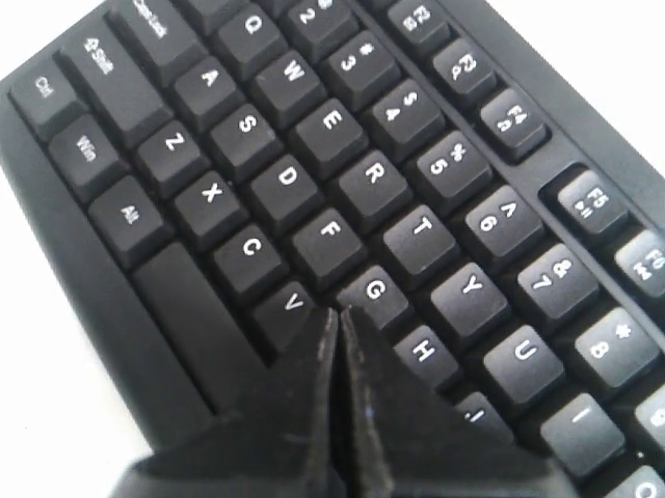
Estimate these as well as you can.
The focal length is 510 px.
Move the end effector until it points at the keyboard at x=313, y=156 — how far in each direction, sideways and vertical?
A: left 1 centimeter, down 4 centimeters B: left 1 centimeter, up 4 centimeters
Answer: B
How far must I push the gripper forward so the fingertips line up with the keyboard at x=313, y=156?
A: 4 centimeters B: 2 centimeters
Answer: A
